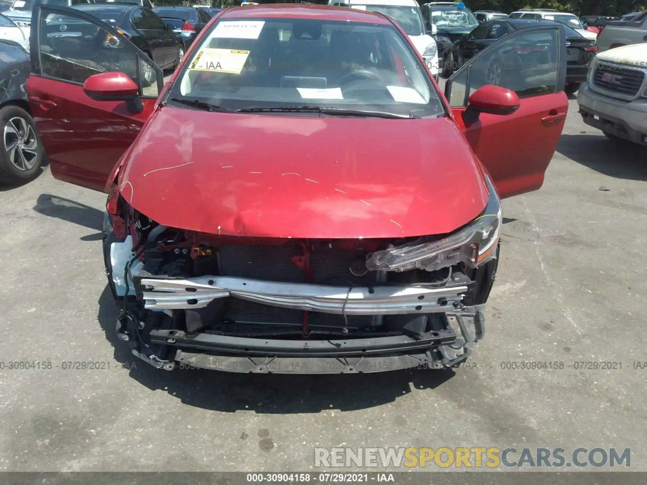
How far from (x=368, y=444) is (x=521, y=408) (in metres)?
0.88

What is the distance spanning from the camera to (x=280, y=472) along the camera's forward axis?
8.51 feet

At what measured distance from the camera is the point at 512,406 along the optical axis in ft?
10.0

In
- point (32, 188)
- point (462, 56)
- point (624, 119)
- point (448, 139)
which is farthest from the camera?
point (462, 56)

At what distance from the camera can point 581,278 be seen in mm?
4461

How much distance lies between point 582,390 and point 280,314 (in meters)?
1.75

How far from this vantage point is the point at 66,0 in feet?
42.3

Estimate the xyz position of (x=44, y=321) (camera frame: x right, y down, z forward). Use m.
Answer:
(-1.75, 0.50, 3.65)

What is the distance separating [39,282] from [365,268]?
8.65ft

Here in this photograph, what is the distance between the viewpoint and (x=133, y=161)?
119 inches

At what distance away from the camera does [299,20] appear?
13.5 feet

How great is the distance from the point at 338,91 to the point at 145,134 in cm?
122

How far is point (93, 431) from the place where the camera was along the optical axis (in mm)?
2771

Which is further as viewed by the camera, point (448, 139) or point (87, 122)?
point (87, 122)

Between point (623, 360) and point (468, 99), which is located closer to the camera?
point (623, 360)

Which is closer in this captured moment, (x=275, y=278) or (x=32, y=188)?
(x=275, y=278)

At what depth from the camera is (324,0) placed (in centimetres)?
2509

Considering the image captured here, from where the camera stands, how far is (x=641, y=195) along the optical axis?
6352 millimetres

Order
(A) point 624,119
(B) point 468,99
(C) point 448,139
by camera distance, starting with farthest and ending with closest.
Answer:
1. (A) point 624,119
2. (B) point 468,99
3. (C) point 448,139

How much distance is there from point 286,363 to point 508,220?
352cm

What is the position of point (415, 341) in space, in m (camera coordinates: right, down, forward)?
(0.44, 0.47, 2.76)

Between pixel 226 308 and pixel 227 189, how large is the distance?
59 cm

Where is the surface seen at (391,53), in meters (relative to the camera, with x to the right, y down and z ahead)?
(0.47, -1.31, 4.02)
